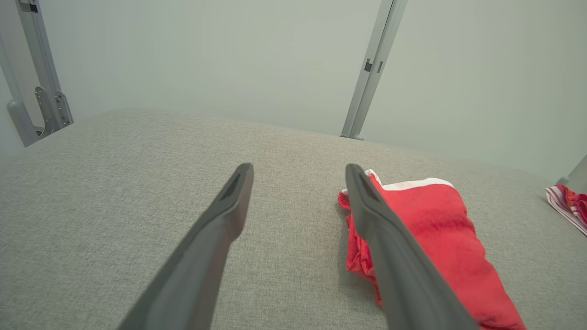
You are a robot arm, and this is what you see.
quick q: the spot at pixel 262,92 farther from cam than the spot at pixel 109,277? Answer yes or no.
Yes
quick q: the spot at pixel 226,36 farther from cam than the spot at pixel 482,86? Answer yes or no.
No
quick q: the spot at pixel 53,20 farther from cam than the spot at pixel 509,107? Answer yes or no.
No
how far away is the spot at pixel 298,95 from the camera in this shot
29.5 inches
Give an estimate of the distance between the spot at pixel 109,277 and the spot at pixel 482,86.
40.5 inches
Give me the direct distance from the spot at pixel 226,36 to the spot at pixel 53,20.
19.7 inches
